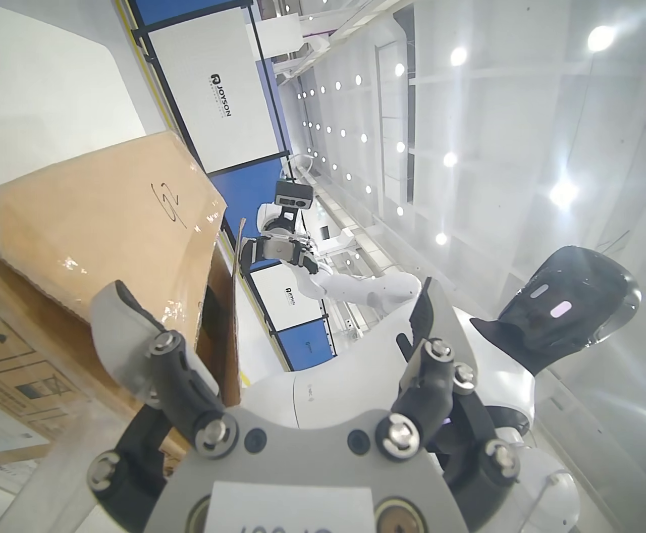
Measured from the camera, the surface at (323, 127) is 7.1 m away.
The image puts the surface at (553, 178) at a depth of 3.1 m.
The real-world distance between the surface at (346, 136) and the surface at (455, 31) is approximately 3.6 m.
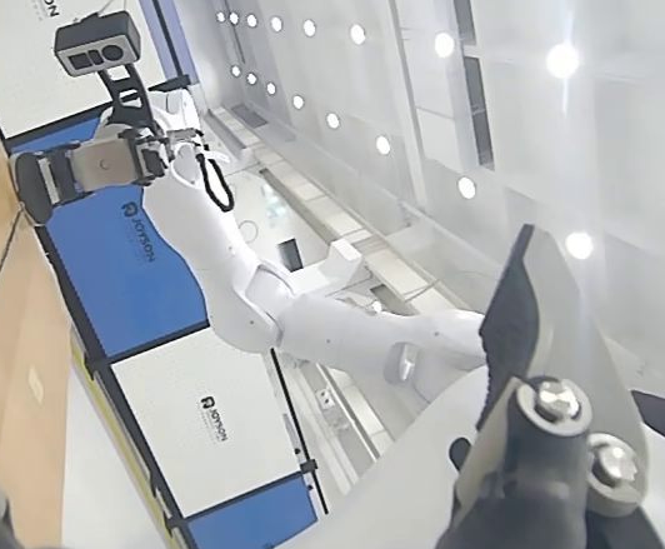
Measured from the camera, the surface at (338, 241) is 7.4 m away.
The image puts the surface at (36, 6) at a depth of 2.5 m.
The real-world distance between the surface at (338, 241) and the surface at (381, 20) is approximately 2.6 m.
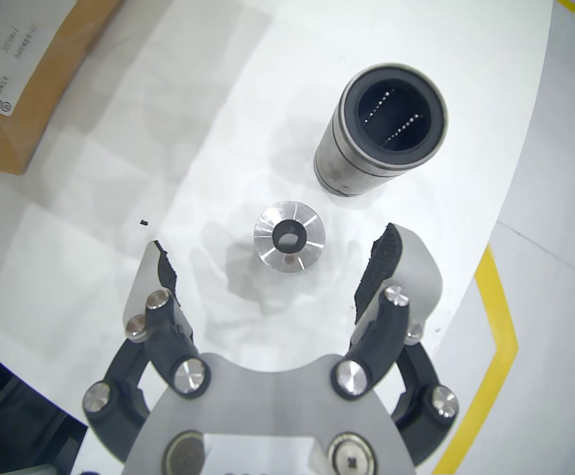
The real-world distance between the surface at (327, 339) and the surface at (50, 323) is approximately 0.2 m.
